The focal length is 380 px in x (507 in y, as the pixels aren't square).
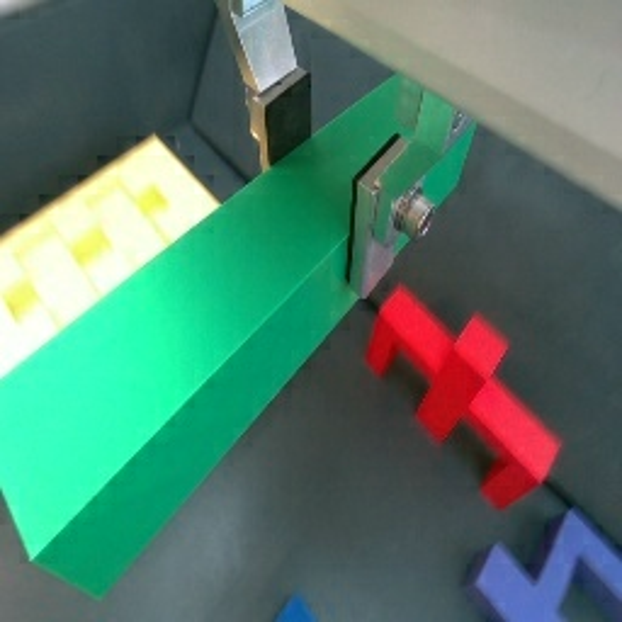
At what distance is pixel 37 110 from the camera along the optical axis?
39.7 centimetres

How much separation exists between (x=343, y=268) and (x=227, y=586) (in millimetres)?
239

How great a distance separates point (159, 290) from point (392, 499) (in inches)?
10.76

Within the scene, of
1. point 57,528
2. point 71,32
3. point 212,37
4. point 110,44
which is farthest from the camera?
point 212,37

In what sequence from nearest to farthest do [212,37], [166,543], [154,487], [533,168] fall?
[154,487]
[166,543]
[533,168]
[212,37]

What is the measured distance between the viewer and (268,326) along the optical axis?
0.117 metres

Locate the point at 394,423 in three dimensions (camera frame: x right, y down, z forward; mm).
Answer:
(86, 80, 357)

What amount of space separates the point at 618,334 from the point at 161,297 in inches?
14.03

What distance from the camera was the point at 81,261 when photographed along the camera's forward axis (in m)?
0.352

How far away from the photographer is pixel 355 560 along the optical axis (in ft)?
0.998

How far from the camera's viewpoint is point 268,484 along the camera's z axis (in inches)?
12.84

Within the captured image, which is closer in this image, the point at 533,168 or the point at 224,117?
the point at 533,168

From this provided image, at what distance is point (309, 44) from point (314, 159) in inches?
12.98

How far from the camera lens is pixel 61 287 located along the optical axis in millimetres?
338

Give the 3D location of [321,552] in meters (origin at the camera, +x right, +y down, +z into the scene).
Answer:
(0.014, 0.147, 0.305)

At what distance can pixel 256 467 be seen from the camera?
0.332 meters

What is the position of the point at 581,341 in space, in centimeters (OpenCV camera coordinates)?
(23.6, 2.0, 31.9)

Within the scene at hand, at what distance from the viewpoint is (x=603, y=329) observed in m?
0.311

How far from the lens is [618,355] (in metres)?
0.308

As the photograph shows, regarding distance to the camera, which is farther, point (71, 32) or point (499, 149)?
point (71, 32)

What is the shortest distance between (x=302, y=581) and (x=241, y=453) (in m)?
0.094

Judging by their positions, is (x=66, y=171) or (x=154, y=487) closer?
(x=154, y=487)

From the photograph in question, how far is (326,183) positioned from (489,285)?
26.4 cm
